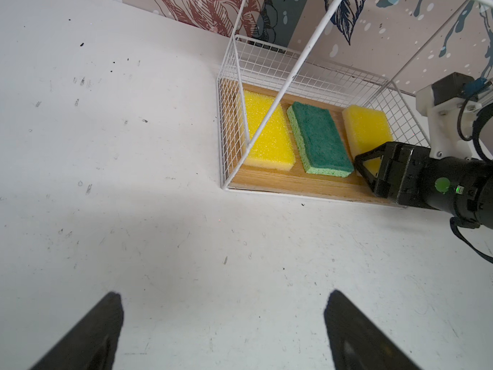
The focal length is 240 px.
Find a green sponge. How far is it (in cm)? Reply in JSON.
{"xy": [325, 159], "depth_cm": 33.9}
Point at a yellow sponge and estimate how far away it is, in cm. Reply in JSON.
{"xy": [272, 155], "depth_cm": 31.3}
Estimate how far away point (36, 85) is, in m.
0.30
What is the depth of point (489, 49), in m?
0.57
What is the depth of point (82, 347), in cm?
6.9
